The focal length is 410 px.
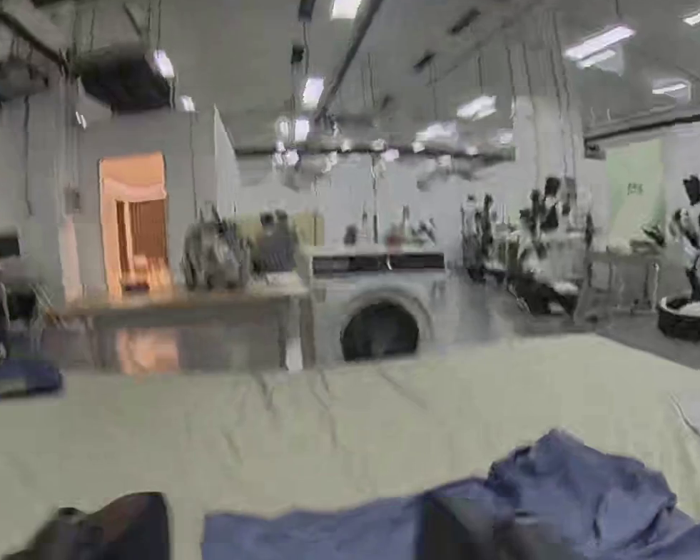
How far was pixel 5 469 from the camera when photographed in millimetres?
454

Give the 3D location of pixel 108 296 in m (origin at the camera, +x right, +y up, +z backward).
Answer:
(-0.966, -0.053, -1.436)

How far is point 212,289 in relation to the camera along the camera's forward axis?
1495mm

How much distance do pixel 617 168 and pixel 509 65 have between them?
10.691 ft

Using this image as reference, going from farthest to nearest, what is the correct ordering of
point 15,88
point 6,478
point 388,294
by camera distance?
point 15,88 → point 388,294 → point 6,478

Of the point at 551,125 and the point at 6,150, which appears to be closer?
the point at 6,150

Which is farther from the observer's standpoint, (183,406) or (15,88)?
(15,88)

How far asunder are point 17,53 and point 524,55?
8035mm

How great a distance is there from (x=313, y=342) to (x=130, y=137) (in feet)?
19.586

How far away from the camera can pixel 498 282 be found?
22.342ft

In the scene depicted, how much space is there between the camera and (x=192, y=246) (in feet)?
5.005

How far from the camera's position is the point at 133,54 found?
4288mm

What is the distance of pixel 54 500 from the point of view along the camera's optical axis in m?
0.419

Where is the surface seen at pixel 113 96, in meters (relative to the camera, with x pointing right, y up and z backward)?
(-3.384, 2.832, -4.967)

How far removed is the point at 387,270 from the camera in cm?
167.7

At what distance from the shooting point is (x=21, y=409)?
674 millimetres

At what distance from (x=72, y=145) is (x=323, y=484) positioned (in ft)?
22.725

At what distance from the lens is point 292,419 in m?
0.766

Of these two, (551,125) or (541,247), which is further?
(551,125)

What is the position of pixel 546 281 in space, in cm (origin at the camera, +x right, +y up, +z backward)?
(227.5, 1.8, -441.0)

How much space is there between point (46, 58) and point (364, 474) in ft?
22.280

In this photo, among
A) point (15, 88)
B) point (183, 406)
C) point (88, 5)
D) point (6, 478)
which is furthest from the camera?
point (88, 5)

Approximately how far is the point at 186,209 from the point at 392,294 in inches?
210.32
